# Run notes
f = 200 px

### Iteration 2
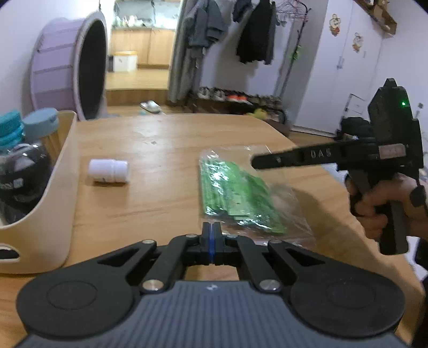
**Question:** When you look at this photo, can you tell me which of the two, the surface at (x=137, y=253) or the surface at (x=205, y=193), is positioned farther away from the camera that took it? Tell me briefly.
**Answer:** Looks like the surface at (x=205, y=193).


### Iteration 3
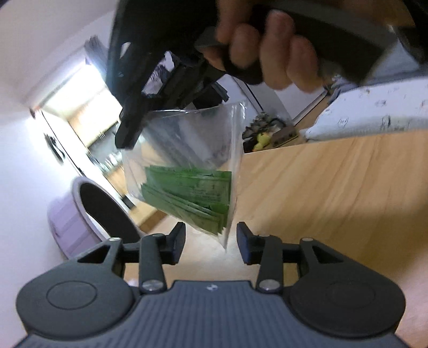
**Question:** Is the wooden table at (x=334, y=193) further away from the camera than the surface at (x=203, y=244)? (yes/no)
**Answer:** No.


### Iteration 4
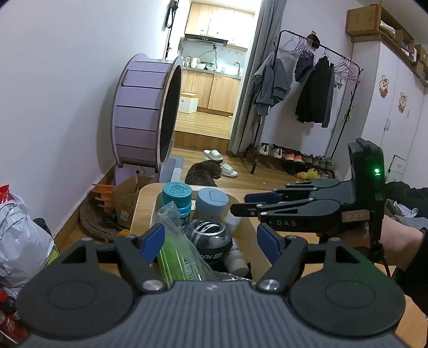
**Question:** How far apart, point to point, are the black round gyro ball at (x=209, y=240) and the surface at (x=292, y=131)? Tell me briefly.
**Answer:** 212.2 cm

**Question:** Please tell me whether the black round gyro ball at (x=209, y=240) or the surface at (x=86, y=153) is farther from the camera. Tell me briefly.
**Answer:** The surface at (x=86, y=153) lies farther out.

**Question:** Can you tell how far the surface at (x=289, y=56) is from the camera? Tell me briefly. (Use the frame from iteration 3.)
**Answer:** 8.2 cm.

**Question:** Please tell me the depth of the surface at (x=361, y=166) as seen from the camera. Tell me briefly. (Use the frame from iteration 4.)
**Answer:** 14.2 cm or so.

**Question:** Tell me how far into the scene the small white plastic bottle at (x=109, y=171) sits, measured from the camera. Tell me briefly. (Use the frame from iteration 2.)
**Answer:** Its depth is about 20.6 cm.

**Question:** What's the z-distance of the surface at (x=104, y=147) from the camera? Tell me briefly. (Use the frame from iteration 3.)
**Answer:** Looks like 346.4 cm.

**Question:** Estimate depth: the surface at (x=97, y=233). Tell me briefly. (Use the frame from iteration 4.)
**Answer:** About 84.2 cm from the camera.

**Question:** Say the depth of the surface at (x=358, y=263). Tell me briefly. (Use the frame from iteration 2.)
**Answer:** It's 18.1 cm away.

